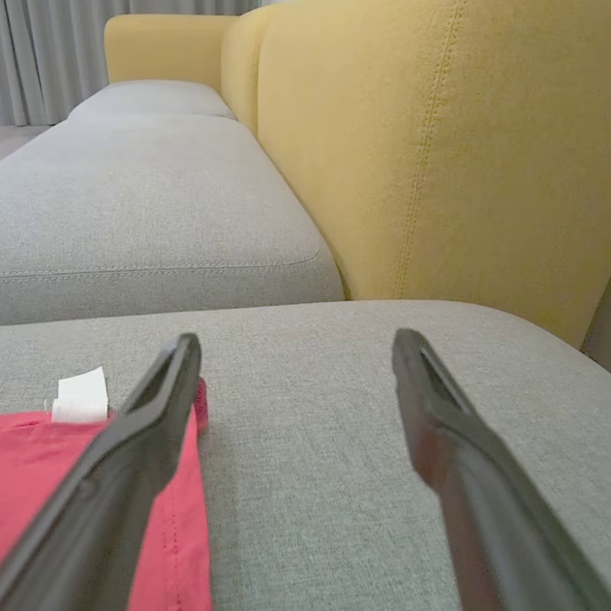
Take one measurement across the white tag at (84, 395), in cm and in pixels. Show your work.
Physical size ≈ 2.7 cm
Opposite edges: (57, 395), (106, 395)
Size in the image = 106 - 57 = 49 px
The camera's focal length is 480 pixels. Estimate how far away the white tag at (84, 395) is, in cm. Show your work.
Distance from the camera = focal length × physical size / size in the image = 480 × 2.7 / 49 = 26.4 cm
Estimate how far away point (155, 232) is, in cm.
56.6
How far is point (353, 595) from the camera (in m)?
0.178
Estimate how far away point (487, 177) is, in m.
0.475
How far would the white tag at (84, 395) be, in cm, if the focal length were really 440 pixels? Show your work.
Distance from the camera = focal length × physical size / size in the image = 440 × 2.7 / 49 = 24.2 cm
